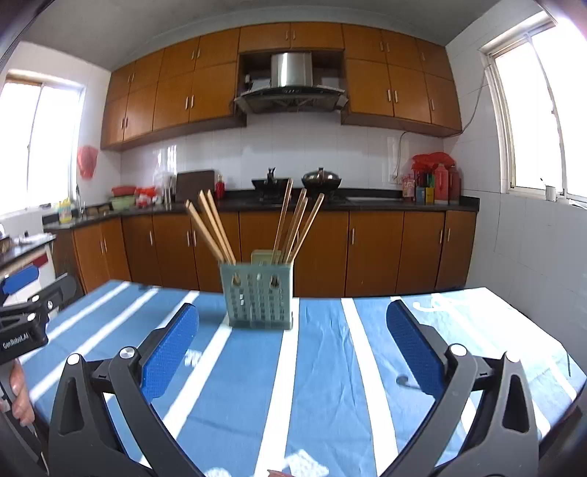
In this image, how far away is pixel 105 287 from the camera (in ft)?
1.722

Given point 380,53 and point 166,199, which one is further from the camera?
point 166,199

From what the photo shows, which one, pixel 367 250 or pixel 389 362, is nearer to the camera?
pixel 389 362

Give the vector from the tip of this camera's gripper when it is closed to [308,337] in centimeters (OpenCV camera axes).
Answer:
(2.9, 15.2, 27.4)

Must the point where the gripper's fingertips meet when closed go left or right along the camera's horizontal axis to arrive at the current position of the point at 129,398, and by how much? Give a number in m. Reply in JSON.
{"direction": "left", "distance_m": 0.050}

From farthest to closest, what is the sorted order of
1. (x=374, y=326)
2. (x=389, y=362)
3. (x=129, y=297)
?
(x=129, y=297), (x=374, y=326), (x=389, y=362)

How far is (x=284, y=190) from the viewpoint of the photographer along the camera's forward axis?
1756 mm

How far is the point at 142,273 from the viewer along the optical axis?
1714 millimetres

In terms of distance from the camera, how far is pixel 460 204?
156.5cm

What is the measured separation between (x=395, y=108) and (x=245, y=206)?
144.6 centimetres

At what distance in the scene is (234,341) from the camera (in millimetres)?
386

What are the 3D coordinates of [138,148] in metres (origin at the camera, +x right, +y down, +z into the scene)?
(-1.801, -1.049, 2.027)

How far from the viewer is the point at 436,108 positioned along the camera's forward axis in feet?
4.808

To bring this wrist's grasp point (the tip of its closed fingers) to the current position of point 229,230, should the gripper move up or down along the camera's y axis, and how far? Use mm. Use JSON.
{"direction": "up", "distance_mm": 95}

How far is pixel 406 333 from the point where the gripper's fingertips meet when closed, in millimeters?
66

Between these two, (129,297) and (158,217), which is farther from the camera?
(158,217)

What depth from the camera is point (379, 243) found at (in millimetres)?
1555

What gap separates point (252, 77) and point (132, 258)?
2079 millimetres

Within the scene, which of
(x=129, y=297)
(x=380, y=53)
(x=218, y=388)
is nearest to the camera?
(x=218, y=388)

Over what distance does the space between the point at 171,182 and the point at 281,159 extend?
1.163 m

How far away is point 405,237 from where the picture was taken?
1.534 meters

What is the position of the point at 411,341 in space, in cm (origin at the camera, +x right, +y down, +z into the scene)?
(5.1, 4.4, 8.0)

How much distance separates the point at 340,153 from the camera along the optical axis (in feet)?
6.478

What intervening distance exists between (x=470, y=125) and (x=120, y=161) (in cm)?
377.2

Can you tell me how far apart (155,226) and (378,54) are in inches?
94.80

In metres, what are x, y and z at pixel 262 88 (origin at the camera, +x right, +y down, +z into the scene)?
(-0.233, -1.123, 1.422)

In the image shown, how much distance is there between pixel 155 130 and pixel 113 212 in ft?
2.852
